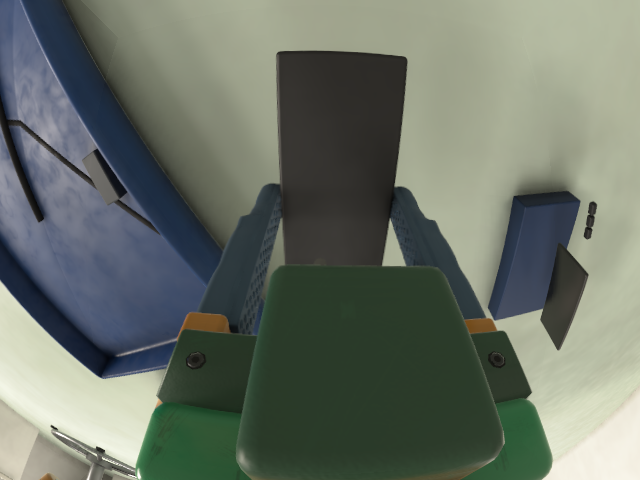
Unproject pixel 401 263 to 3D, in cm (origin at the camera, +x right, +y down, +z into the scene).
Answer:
(9.4, 2.7, 33.7)

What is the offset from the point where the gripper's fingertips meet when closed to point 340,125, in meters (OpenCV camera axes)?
(0.000, -0.030, -0.034)

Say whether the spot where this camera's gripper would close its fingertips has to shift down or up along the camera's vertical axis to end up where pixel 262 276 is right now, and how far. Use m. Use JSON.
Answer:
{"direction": "down", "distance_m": 0.038}

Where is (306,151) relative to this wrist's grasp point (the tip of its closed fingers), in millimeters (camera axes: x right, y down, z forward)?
(-16, -19, -26)

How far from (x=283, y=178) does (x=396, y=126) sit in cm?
6.2

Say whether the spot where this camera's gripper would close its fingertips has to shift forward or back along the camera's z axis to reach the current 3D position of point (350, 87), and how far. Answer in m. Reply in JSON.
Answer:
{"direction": "back", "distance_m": 0.044}

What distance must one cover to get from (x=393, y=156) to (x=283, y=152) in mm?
54

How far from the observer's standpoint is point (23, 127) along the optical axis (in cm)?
22.1

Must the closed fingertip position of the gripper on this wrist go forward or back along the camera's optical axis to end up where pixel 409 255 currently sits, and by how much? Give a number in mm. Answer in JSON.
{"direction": "back", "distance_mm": 42}

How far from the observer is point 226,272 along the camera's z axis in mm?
97

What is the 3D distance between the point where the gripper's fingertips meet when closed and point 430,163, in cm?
15.0

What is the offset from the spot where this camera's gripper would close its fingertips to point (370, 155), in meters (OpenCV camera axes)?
(0.016, -0.018, -0.026)

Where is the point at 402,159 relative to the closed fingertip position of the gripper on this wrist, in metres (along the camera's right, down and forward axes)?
(0.069, -0.052, 0.102)

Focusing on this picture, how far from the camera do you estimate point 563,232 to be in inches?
10.84

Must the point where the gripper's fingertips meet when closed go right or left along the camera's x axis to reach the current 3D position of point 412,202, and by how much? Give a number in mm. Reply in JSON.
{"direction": "right", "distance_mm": 37}

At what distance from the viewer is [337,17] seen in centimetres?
19.8

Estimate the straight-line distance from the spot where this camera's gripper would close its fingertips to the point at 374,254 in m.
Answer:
0.040

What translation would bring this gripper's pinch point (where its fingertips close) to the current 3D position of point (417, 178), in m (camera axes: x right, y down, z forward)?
(0.086, -0.037, 0.112)

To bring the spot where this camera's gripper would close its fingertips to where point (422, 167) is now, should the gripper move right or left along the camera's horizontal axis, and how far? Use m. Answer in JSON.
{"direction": "right", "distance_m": 0.090}

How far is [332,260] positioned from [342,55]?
4.44 inches
